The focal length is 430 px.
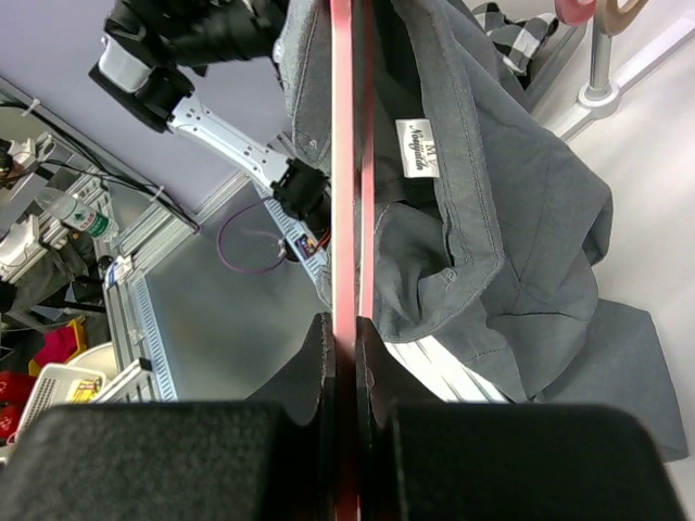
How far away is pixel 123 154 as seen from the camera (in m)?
0.846

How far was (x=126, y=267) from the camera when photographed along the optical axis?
1.037m

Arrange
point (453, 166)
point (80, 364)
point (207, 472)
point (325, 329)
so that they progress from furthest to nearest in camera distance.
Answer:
point (80, 364), point (453, 166), point (325, 329), point (207, 472)

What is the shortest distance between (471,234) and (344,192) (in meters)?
0.120

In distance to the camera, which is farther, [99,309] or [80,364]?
[99,309]

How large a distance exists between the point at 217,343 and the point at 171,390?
125mm

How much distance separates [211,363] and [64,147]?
0.480 meters

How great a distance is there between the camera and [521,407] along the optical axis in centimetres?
3.4

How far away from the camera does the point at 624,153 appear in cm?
60.7

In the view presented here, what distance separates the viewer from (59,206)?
992 millimetres

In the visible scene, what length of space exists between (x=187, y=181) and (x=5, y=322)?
6.599 feet

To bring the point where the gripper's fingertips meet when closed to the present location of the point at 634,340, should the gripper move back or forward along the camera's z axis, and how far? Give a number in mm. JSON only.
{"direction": "forward", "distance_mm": 340}

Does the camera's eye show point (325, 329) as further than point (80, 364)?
No

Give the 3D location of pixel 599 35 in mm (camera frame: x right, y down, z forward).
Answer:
(324, -300, 549)

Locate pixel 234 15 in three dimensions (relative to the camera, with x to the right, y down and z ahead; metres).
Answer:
(-0.102, -0.217, 0.366)

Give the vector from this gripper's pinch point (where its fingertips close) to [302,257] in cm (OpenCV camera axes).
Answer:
(-9.0, -3.3, 64.7)

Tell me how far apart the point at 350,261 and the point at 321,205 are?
2.043 feet

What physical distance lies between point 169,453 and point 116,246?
4.020 ft

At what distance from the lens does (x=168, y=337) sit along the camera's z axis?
0.869 metres

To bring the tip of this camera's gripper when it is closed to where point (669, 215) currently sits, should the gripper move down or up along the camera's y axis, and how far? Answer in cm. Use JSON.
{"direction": "up", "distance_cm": 8.4}

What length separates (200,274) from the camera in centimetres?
91.0

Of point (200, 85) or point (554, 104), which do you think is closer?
point (554, 104)

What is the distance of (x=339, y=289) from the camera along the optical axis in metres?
0.124

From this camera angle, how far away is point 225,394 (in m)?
0.742

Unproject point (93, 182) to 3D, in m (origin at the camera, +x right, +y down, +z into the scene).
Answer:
(-0.768, -0.245, 1.254)

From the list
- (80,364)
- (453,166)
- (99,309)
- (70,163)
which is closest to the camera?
(453,166)

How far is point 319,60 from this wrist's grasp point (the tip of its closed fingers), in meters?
0.104
